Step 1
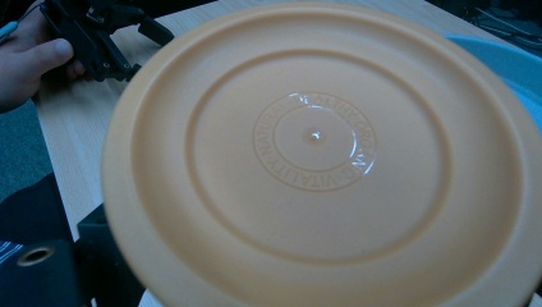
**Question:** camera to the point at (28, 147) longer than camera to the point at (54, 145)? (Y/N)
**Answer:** Y.

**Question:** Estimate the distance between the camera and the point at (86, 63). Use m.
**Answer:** I'd estimate 0.271 m.

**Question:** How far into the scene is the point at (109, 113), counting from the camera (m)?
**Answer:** It's about 0.308 m away.

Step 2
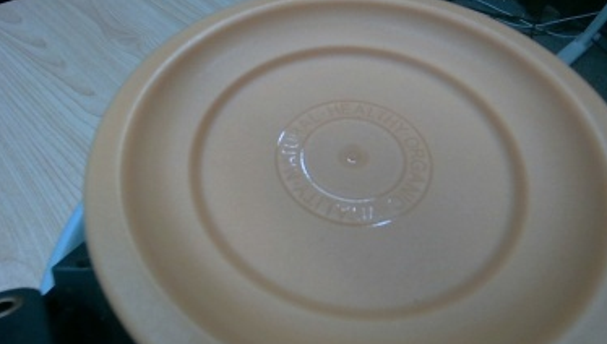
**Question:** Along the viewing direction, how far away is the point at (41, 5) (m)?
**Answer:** It's about 0.344 m away.

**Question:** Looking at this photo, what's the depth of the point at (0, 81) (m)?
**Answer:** That's 0.278 m.

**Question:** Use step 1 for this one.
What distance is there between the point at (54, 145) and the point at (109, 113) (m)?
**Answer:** Just about 0.061 m.

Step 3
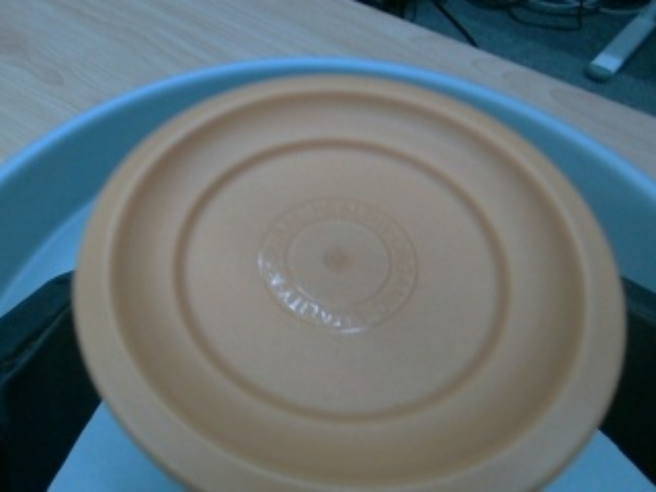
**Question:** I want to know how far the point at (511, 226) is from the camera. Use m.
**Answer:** That's 0.077 m.

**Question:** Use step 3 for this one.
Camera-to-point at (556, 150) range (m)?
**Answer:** Its depth is about 0.170 m.

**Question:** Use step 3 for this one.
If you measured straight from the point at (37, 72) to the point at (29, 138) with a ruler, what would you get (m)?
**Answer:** It comes to 0.060 m.

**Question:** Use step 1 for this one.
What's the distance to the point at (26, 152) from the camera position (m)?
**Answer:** Somewhere near 1.030 m.

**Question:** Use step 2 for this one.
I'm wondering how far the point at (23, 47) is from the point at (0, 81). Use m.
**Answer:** They're about 0.046 m apart.

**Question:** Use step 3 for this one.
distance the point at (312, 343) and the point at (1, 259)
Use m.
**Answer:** About 0.137 m.

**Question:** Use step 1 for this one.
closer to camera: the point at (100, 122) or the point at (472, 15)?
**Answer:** The point at (100, 122) is closer.

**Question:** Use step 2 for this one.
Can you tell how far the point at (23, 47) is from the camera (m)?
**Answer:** Depth: 0.305 m.

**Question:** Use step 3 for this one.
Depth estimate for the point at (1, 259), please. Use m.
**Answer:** Its depth is about 0.144 m.

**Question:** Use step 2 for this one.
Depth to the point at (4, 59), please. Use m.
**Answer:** I'd estimate 0.295 m.

